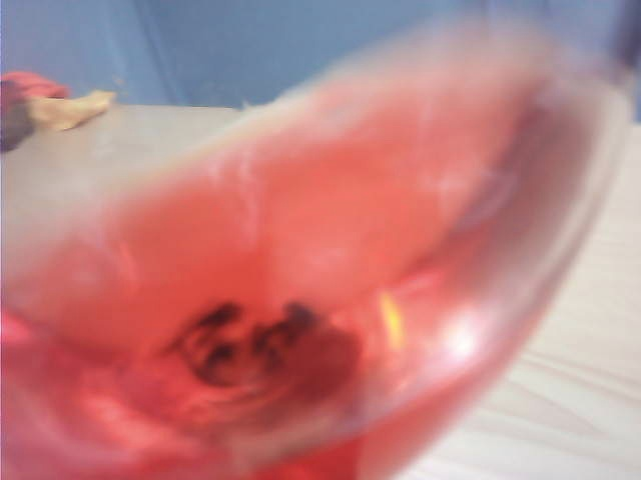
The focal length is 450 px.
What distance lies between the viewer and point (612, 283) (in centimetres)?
25.9

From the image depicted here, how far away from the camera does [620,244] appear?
0.945 feet

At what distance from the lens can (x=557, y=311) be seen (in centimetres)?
24.7

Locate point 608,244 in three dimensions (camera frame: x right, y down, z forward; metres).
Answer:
(0.179, 0.004, 0.290)

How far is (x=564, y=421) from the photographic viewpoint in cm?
19.1

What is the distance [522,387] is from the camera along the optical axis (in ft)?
0.687

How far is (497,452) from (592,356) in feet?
0.239

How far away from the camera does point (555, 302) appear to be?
25.4cm

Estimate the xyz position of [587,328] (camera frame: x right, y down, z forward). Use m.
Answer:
(0.133, 0.046, 0.233)

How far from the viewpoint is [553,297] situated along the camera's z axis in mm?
255

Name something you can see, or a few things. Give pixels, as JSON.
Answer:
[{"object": "blurred goblet bowl", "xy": [300, 269]}]

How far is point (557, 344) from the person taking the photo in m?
0.228

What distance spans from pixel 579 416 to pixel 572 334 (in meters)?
0.051
